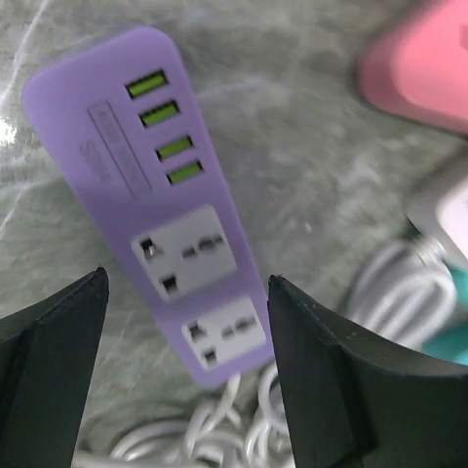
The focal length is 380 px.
<question>To bring the plug at [464, 209] to the middle of the view, should the image content be dragged left or right?</question>
<answer>left</answer>
<question>Scanning the camera image from right to left, does the pink power strip at [441, 70] show up later than the gripper?</question>
<answer>no</answer>
